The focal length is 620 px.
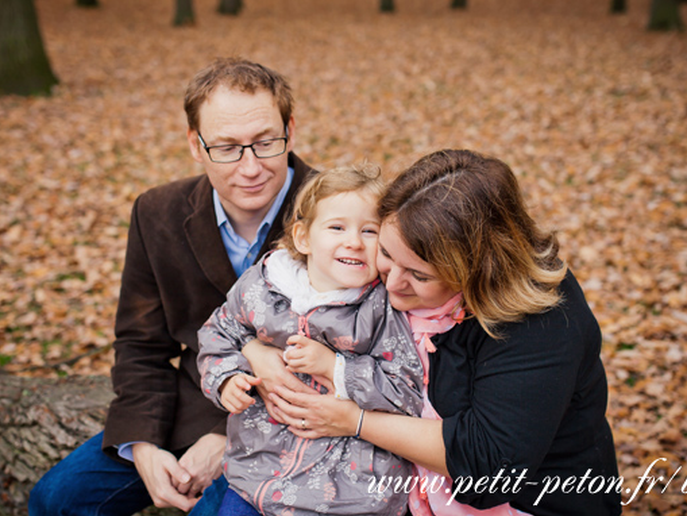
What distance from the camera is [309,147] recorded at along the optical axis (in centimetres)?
851

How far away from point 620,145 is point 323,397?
23.4 feet

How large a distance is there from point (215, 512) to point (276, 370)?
2.19ft

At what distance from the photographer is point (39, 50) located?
10.6 meters

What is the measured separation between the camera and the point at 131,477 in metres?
2.70

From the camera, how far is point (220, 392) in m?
2.38

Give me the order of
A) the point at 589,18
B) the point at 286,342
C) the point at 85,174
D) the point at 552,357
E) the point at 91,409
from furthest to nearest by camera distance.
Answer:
the point at 589,18 → the point at 85,174 → the point at 91,409 → the point at 286,342 → the point at 552,357

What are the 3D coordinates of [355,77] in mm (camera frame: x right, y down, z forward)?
(235, -3567, 12163)

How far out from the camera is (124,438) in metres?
2.64

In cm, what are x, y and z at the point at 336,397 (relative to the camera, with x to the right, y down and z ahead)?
(-2, 49, 216)

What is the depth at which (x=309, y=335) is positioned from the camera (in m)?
2.26

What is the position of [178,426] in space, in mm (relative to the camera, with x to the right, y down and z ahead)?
(-754, 767, 2815)

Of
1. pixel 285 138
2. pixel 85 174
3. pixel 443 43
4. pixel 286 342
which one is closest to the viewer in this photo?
pixel 286 342

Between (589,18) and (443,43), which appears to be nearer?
(443,43)

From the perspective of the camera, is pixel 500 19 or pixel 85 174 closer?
pixel 85 174

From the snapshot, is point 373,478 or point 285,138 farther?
point 285,138

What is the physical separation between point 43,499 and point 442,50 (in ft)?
44.5

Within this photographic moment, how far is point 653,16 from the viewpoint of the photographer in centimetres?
1464

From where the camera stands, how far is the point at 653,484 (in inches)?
138

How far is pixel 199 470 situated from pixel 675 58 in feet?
40.7

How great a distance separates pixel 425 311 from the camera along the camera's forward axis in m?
2.15

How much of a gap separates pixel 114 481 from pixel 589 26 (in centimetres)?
1725

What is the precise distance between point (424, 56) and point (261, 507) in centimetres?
1295
